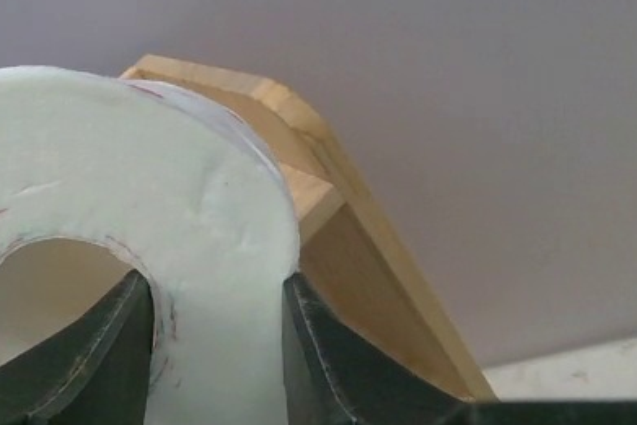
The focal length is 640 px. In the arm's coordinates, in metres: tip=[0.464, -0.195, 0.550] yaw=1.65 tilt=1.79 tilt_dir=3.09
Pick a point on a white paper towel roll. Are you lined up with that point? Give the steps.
White paper towel roll: at (10, 158)
Spot straight below the gripper: (218, 283)
Error right in the image ≈ -0.019 m
Error up in the image ≈ 0.002 m
Image right, in the arm's axes = (cos(yaw), sin(yaw)) = (cos(1.65), sin(1.65)) = (-0.079, 0.997)
Image up, in the arm's axes = (-sin(yaw), cos(yaw)) = (-0.997, -0.079)
Move = error right × image right + error up × image up = -0.019 × (-0.079, 0.997) + 0.002 × (-0.997, -0.079) = (0.000, -0.019) m
New position = tip + move = (0.464, -0.195) + (0.000, -0.019) = (0.464, -0.214) m
Distance to move = √(0.000² + (-0.019)²) = 0.019 m
Lined up (within 0.02 m)? 0.019 < 0.02, so yes
